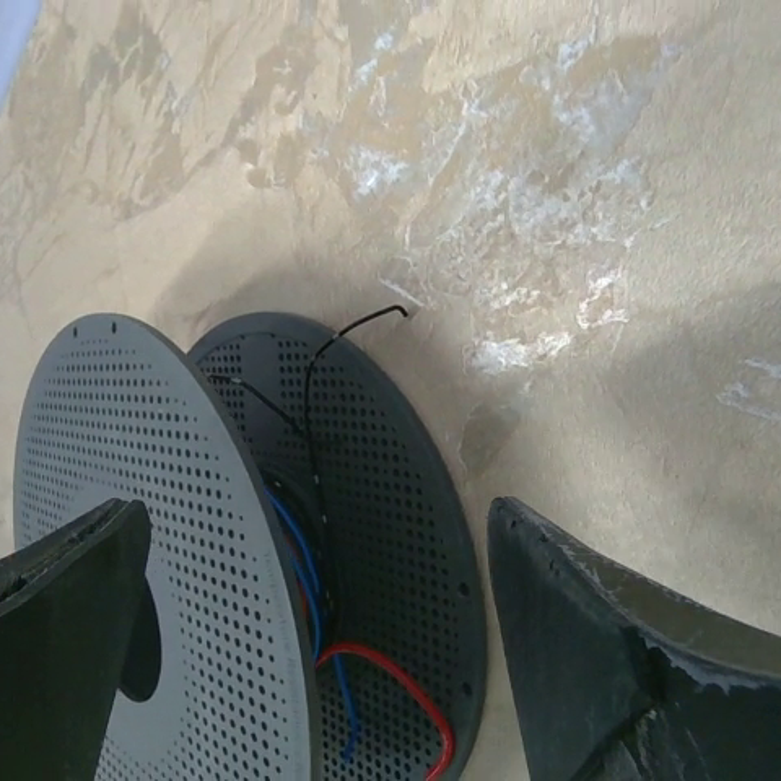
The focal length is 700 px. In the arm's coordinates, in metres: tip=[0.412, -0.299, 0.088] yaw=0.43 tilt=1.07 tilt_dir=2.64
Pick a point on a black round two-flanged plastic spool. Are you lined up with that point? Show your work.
Black round two-flanged plastic spool: at (401, 552)
Where the gripper would land, going straight down: (499, 481)
Gap right in the image: about -0.034 m
Gap up in the image: about -0.026 m
Image right, in the arm's axes = (cos(yaw), sin(yaw)) = (cos(0.43), sin(0.43)) = (0.909, 0.417)
Image up, in the arm's axes = (-sin(yaw), cos(yaw)) = (-0.417, 0.909)
Move = gap right * image right + gap up * image up = -0.034 * (0.909, 0.417) + (-0.026) * (-0.417, 0.909) = (-0.020, -0.038) m
Goal = tip + move = (0.412, -0.299) + (-0.020, -0.038) = (0.392, -0.337) m
Distance to move = sqrt((-0.020)^2 + (-0.038)^2) = 0.043 m
Lined up (within 0.02 m)? 0.043 >= 0.02, so no
